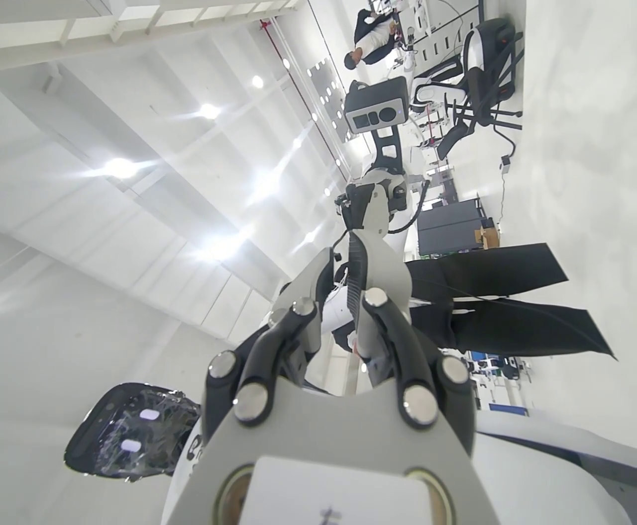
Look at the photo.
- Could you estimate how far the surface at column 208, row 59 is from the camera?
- about 3955 mm
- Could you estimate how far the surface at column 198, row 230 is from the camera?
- about 3703 mm
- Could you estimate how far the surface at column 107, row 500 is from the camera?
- about 2125 mm
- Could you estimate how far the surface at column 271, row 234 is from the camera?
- about 4672 mm
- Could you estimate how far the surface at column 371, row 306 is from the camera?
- about 82 mm
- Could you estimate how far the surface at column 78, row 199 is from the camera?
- about 2768 mm
